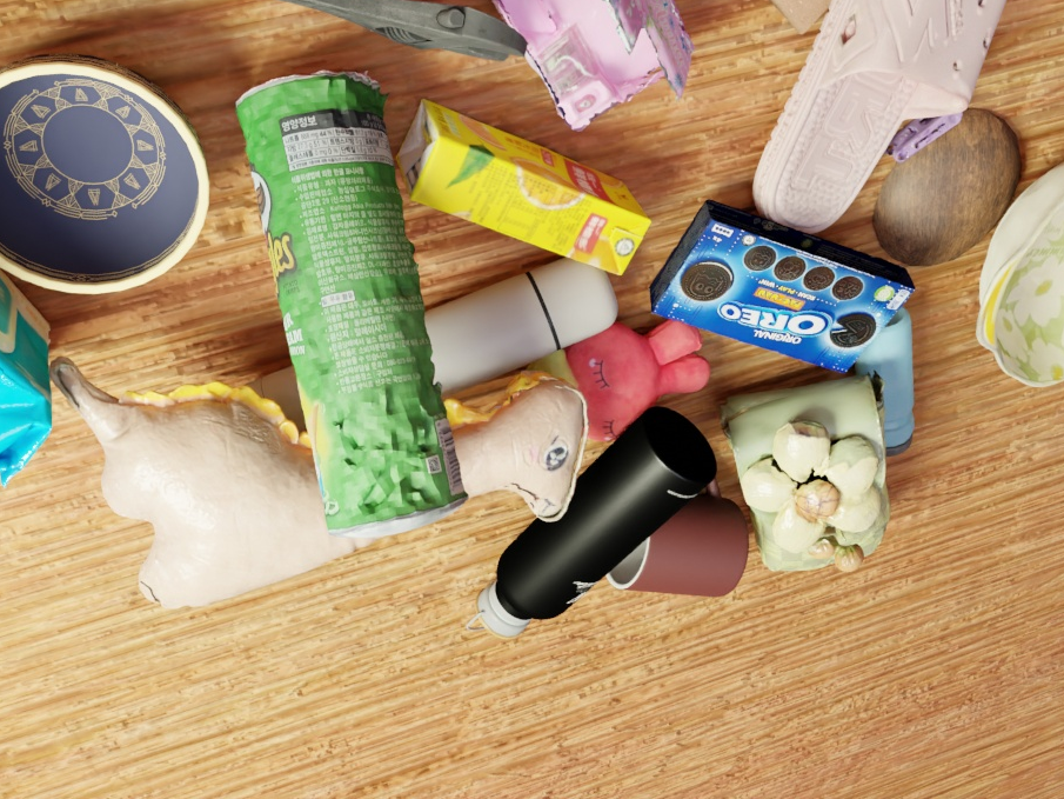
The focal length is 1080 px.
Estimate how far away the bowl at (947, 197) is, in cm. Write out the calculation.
Opposite edges: (879, 243), (1018, 136)
Actual size across the line of sight ≈ 11.8 cm
Size in the image = √((1018 - 879)² + (243 - 136)²) = 175 px
Depth = focal length × actual size / size in the image = 1080 × 11.8 / 175 = 72.8 cm
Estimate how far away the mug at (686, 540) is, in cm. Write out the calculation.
Opposite edges: (606, 579), (716, 482)
Actual size across the line of sight ≈ 10.6 cm
Size in the image = √((716 - 606)² + (579 - 482)²) = 147 px
Depth = focal length × actual size / size in the image = 1080 × 10.6 / 147 = 77.9 cm
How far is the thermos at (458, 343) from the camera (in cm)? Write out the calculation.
Opposite edges: (284, 414), (612, 284)
Actual size across the line of sight ≈ 21.0 cm
Size in the image = √((612 - 284)² + (414 - 284)²) = 353 px
Depth = focal length × actual size / size in the image = 1080 × 21.0 / 353 = 64.2 cm
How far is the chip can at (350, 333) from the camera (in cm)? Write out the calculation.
Opposite edges: (305, 74), (403, 531)
Actual size across the line of sight ≈ 23.3 cm
Size in the image = √((403 - 305)² + (531 - 74)²) = 467 px
Depth = focal length × actual size / size in the image = 1080 × 23.3 / 467 = 53.9 cm
